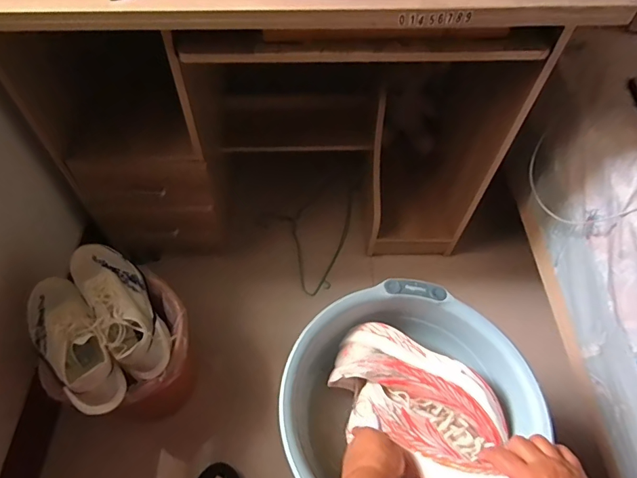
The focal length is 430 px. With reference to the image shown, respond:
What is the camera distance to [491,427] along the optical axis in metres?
0.615

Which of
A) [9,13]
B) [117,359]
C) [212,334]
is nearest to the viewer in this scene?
[9,13]

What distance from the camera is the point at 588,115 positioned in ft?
2.957

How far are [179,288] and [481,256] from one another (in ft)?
2.630

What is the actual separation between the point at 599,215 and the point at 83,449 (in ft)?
3.596

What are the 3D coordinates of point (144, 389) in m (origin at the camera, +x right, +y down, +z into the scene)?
(-0.306, 0.264, 0.734)

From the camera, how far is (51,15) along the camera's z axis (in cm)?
56.7

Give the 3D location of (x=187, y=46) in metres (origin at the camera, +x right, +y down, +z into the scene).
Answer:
(-0.213, -0.310, 0.682)

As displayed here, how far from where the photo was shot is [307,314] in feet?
3.838

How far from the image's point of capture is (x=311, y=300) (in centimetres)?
118.2

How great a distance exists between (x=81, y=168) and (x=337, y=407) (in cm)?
71.4

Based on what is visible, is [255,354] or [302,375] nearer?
[302,375]

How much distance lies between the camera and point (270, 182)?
4.204 feet

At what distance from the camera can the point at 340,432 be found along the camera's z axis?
2.259 feet

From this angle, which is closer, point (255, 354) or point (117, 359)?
point (117, 359)

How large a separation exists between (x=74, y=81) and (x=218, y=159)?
14.62 inches

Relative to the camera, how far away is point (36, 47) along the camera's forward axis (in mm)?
735

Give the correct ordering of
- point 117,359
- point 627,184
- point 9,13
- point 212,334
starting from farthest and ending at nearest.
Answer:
point 212,334, point 627,184, point 117,359, point 9,13

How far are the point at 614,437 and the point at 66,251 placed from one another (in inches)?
46.55

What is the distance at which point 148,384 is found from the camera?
73.9 centimetres

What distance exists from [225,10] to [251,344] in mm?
777

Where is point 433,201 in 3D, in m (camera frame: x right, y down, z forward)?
(0.308, -0.100, 1.186)

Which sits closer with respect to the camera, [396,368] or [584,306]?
[396,368]
